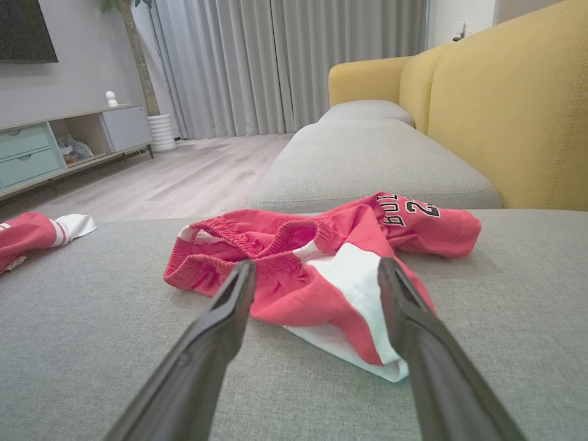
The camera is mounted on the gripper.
Is point (109, 80) at a shallower depth than point (200, 170)? Yes or no?
Answer: no
How far back from the lens is point (75, 63)?
Answer: approx. 260 cm
Find the depth of point (67, 61).
Answer: approx. 253 cm
distance from camera to point (350, 81)?
Answer: approx. 264 cm
Which lies at the greater depth: point (11, 162) or point (459, 334)?
Answer: point (11, 162)
Estimate the real-world distance between point (75, 63) and point (67, 61).
Answer: approx. 7 cm
I want to know how far point (200, 170) is from point (350, 81).
Answer: approx. 145 cm
